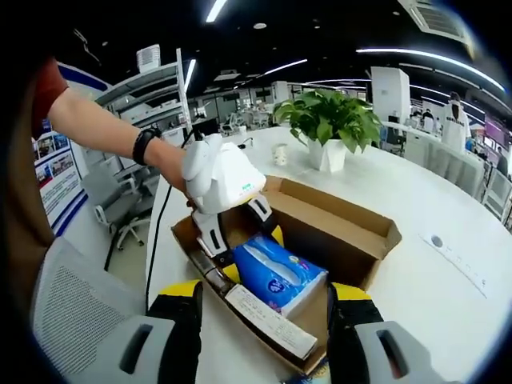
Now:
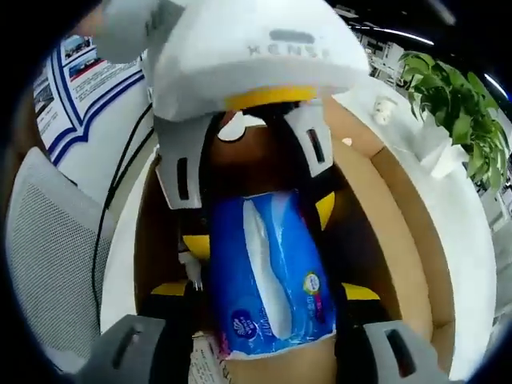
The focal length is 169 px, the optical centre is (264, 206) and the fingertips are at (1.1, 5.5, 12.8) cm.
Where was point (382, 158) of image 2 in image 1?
[287, 186]
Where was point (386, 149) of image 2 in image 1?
[287, 180]
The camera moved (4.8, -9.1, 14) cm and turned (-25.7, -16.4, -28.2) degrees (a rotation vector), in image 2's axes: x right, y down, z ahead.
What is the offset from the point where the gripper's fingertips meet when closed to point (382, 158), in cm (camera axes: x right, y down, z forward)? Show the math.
Match in image 1: (287, 186)
Lens distortion: too large to triangulate
Depth: about 20.6 cm
Right of the camera: about 18.3 cm
Down from the camera: about -7.5 cm
From the fingertips = (right, down, depth) - fingertips = (18.3, -7.5, 20.6) - (1.1, 5.5, 12.8) = (17.2, -13.0, 7.8) cm
Would closing now pinch that exact spot? no
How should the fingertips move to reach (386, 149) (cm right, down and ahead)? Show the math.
Match in image 1: (287, 180)
Lens distortion: too large to triangulate
Depth: about 19.8 cm
Right of the camera: about 18.8 cm
Down from the camera: about -8.8 cm
From the fingertips = (right, down, depth) - fingertips = (18.8, -8.8, 19.8) - (1.1, 5.5, 12.8) = (17.7, -14.3, 7.0) cm
Would closing now pinch that exact spot? no
